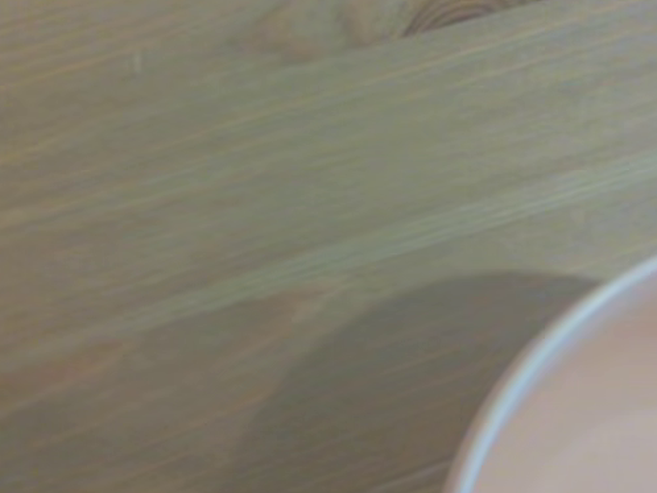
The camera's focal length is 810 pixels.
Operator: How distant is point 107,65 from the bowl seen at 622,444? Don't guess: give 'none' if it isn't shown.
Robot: 0.130 m
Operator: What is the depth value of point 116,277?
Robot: 0.162 m
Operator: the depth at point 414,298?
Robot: 0.167 m
